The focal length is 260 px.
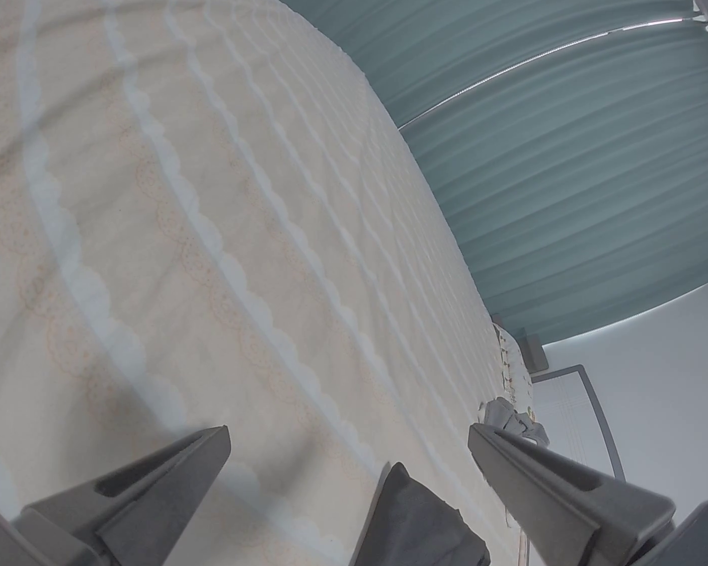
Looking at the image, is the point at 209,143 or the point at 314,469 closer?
the point at 314,469

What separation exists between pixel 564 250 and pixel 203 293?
1825 mm

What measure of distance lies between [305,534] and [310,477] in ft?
0.118

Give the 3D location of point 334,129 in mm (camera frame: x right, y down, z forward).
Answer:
(-30, -245, 386)

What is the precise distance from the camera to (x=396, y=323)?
12.04 inches

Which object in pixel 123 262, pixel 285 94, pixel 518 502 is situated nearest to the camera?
pixel 518 502

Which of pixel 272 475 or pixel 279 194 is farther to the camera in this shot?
pixel 279 194

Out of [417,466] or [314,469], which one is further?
[417,466]

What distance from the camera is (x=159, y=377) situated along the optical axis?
94 mm

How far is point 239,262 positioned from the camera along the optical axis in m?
0.157

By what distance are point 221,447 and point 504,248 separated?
1.716 meters

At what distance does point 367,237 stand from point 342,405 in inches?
8.20

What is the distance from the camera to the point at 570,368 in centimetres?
126.9

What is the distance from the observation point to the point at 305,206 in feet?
0.788

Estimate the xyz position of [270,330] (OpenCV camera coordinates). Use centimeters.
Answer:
(-5.2, 3.0, 15.8)

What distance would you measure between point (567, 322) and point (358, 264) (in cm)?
192.5

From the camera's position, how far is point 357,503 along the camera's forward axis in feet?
0.499

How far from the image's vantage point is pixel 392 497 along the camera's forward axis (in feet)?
0.547

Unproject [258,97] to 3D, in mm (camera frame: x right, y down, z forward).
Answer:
(-101, -202, 241)

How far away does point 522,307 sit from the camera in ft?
5.180

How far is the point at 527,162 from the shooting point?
4.041 ft

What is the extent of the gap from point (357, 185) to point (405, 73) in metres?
1.395

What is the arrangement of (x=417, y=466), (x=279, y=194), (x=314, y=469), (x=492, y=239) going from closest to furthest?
(x=314, y=469)
(x=279, y=194)
(x=417, y=466)
(x=492, y=239)
